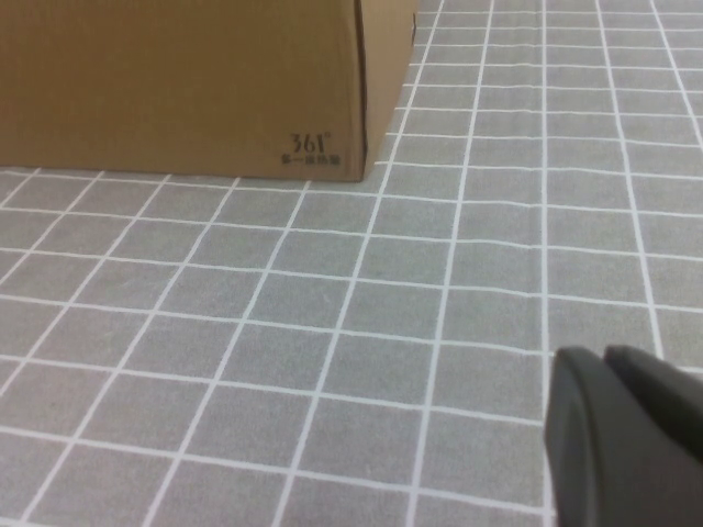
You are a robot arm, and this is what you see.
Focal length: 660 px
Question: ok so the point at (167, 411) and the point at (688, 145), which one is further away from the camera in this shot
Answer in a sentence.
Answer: Out of the point at (167, 411) and the point at (688, 145), the one further from the camera is the point at (688, 145).

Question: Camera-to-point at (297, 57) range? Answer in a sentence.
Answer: In this image, the depth of the point at (297, 57) is roughly 14 in.

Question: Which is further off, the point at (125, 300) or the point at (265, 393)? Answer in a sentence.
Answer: Comparing the point at (125, 300) with the point at (265, 393), the object at greater depth is the point at (125, 300).

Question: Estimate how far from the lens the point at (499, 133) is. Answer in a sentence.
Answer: In this image, the depth of the point at (499, 133) is roughly 18 in.

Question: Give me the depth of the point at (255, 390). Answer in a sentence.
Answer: Relative to the camera, the point at (255, 390) sits at a depth of 12 in.

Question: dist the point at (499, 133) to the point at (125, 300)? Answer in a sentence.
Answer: In the real scene, the point at (499, 133) and the point at (125, 300) are separated by 11 in, point to point.

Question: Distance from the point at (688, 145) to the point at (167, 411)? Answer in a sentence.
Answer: Between the point at (167, 411) and the point at (688, 145), the distance is 14 in.

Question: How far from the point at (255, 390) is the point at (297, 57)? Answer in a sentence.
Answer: Measured point to point, the point at (297, 57) and the point at (255, 390) are 7 in apart.

